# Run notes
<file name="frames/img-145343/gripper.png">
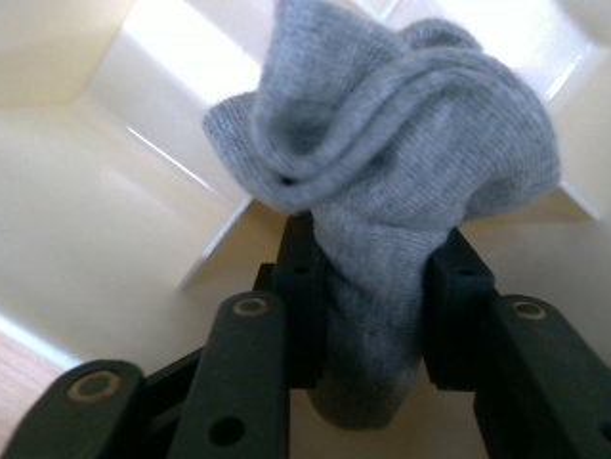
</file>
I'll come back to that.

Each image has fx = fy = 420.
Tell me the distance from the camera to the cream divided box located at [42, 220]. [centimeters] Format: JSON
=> {"answer_cm": 13.4}
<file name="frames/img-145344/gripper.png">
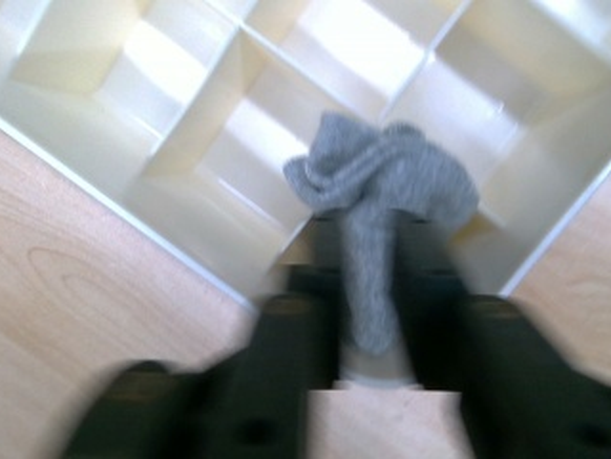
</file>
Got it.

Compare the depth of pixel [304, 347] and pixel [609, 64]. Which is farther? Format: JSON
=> {"answer": "pixel [609, 64]"}
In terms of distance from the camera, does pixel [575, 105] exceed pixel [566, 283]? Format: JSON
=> {"answer": false}
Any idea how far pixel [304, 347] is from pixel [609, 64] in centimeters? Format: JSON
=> {"answer_cm": 14.2}
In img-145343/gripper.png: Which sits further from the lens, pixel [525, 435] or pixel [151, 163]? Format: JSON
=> {"answer": "pixel [151, 163]"}
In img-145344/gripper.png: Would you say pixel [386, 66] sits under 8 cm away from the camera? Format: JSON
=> {"answer": false}
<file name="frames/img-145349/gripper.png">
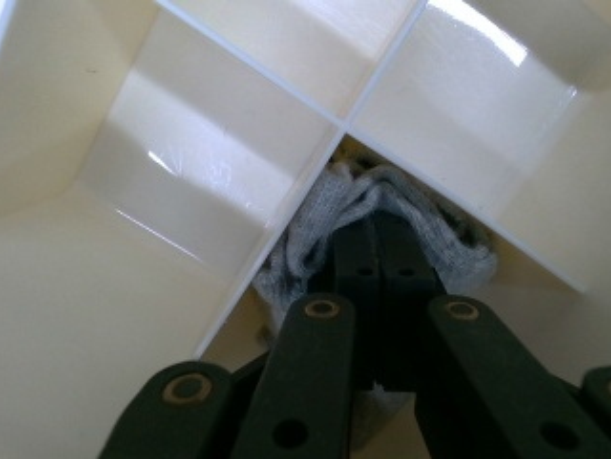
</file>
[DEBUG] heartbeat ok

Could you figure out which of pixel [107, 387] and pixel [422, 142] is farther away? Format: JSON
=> {"answer": "pixel [422, 142]"}
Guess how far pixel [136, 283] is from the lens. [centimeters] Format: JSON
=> {"answer_cm": 11.2}
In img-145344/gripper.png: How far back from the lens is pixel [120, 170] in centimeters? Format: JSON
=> {"answer_cm": 14.6}
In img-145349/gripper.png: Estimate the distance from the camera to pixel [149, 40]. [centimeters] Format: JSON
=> {"answer_cm": 11.6}
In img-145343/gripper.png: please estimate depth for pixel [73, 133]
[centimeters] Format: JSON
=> {"answer_cm": 12.1}
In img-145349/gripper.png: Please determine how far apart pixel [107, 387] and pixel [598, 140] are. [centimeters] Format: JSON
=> {"answer_cm": 12.4}
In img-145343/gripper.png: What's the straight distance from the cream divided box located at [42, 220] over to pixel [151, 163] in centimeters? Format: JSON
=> {"answer_cm": 4.0}
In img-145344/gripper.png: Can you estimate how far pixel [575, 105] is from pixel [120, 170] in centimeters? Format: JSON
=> {"answer_cm": 16.8}
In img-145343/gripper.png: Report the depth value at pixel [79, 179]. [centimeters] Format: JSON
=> {"answer_cm": 12.9}
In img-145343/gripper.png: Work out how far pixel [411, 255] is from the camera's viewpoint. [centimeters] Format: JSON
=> {"answer_cm": 8.1}
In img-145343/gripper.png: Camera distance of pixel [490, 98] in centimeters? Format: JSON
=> {"answer_cm": 6.5}
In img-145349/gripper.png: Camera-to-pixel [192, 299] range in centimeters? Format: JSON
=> {"answer_cm": 11.9}
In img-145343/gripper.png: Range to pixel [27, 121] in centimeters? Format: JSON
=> {"answer_cm": 10.5}
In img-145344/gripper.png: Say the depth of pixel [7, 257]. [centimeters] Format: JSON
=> {"answer_cm": 21.7}
